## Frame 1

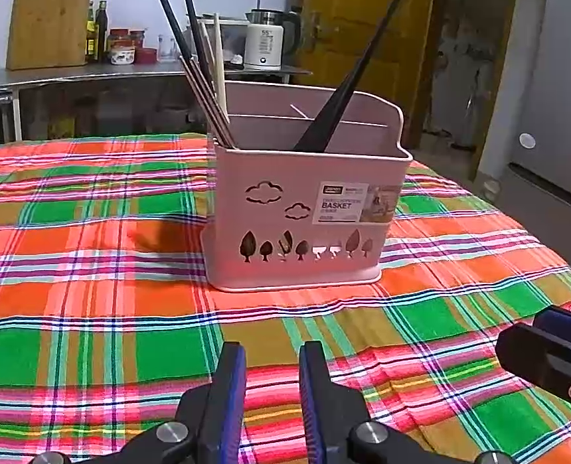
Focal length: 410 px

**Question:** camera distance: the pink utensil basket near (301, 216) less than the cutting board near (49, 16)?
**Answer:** Yes.

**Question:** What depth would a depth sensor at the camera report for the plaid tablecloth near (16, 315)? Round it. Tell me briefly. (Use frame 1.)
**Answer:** 23 centimeters, roughly.

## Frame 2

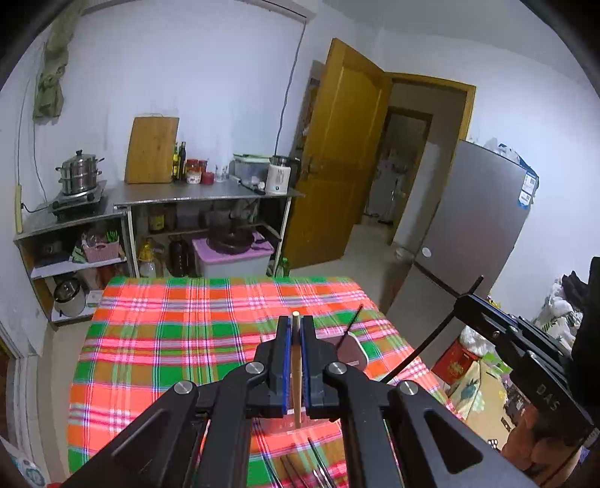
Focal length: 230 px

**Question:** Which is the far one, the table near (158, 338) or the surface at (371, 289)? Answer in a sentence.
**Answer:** The surface at (371, 289) is the more distant one.

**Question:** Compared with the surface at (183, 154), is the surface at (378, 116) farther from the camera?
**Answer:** Yes.

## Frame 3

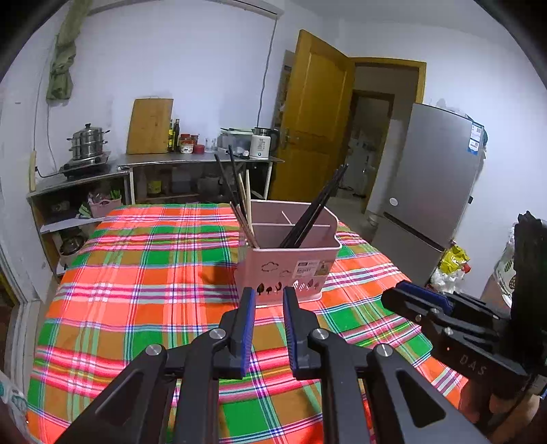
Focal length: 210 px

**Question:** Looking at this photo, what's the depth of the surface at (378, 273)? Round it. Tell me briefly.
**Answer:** Looks like 44 centimeters.

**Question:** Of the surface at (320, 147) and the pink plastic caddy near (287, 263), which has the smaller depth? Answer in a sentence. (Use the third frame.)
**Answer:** The nearer one is the pink plastic caddy near (287, 263).

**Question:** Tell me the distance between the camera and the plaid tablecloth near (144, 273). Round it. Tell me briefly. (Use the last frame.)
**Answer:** Somewhere near 32 centimeters.

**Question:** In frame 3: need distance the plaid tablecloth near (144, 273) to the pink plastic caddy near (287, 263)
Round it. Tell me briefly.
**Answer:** 25 centimeters or so.

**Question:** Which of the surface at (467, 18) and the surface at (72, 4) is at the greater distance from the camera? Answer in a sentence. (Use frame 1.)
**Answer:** The surface at (467, 18) sits farther back.

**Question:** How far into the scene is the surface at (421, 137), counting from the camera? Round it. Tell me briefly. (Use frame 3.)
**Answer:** Close to 90 centimeters.

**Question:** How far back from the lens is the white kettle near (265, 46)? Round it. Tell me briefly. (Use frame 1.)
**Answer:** Depth: 143 centimeters.

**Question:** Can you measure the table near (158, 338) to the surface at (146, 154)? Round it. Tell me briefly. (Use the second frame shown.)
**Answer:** ~130 centimeters

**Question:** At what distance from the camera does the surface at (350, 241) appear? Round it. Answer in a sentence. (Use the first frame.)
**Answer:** The camera is 32 centimeters from the surface at (350, 241).

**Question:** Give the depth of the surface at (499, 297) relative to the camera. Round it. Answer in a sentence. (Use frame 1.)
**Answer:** It's about 34 centimeters away.

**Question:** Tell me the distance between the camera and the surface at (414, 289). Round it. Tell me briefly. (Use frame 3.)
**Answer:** Estimated at 15 centimeters.

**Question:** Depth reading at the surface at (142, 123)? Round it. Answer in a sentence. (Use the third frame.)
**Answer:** The camera is 117 centimeters from the surface at (142, 123).

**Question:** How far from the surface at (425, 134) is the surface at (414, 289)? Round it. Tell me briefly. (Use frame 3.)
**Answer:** ~124 centimeters

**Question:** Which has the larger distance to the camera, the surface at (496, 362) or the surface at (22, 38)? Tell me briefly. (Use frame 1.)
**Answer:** Farther: the surface at (22, 38)

